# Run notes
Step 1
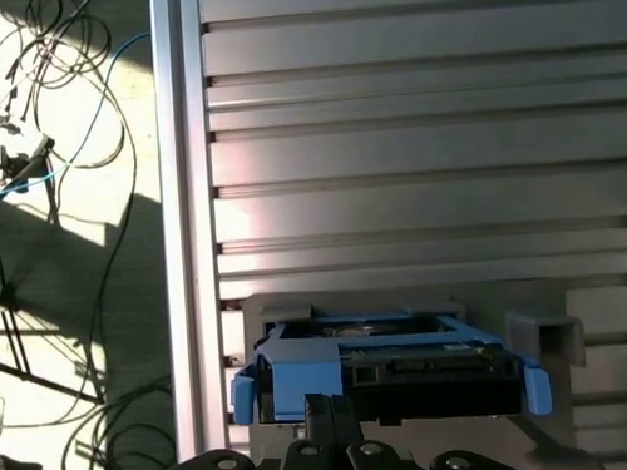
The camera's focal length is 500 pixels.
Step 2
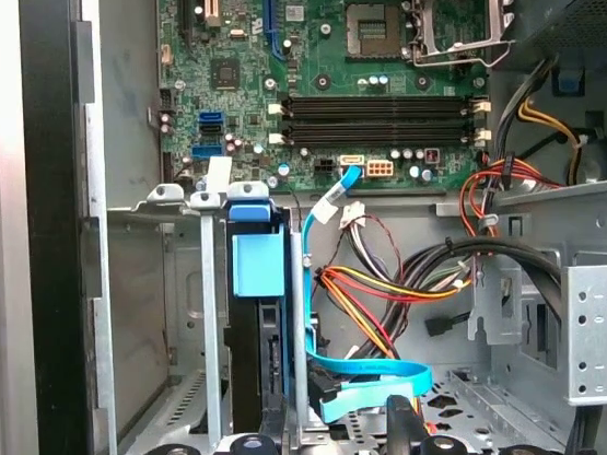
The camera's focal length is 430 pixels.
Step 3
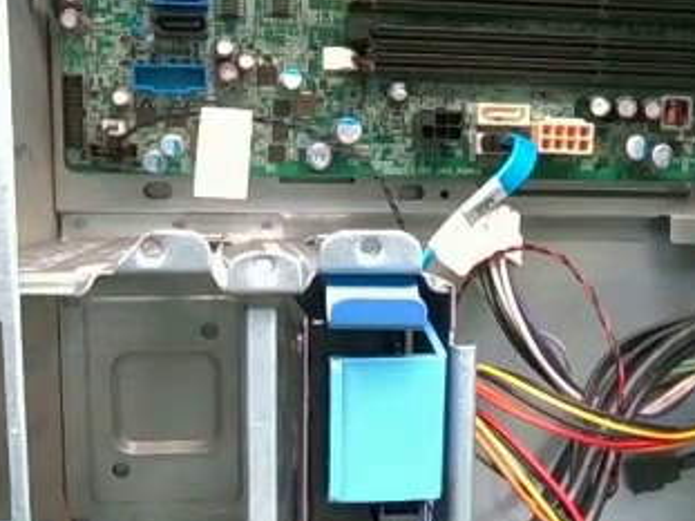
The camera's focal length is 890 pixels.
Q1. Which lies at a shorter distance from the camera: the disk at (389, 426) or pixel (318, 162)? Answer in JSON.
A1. {"result": "disk at (389, 426)"}

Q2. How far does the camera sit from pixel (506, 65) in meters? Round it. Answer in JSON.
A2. {"result_m": 0.29}

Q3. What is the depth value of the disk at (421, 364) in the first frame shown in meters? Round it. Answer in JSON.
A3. {"result_m": 0.19}

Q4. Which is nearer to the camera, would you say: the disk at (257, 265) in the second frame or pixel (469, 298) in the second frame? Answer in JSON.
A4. {"result": "disk at (257, 265) in the second frame"}

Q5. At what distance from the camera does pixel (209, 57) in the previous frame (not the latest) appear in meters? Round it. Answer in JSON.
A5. {"result_m": 0.32}

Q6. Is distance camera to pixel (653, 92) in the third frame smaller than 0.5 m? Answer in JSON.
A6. {"result": true}

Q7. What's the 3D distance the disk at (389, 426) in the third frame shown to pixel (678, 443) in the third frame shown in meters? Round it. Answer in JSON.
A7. {"result_m": 0.14}

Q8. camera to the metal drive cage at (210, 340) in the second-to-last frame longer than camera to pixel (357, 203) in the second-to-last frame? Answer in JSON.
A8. {"result": false}

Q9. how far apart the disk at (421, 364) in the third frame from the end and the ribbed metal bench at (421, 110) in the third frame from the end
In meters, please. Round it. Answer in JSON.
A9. {"result_m": 0.21}

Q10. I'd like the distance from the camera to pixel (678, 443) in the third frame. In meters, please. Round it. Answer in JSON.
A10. {"result_m": 0.25}

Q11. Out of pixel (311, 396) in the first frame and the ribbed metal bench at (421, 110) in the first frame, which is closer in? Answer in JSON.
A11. {"result": "pixel (311, 396) in the first frame"}

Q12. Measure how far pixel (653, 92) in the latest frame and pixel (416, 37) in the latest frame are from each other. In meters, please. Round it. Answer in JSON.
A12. {"result_m": 0.08}

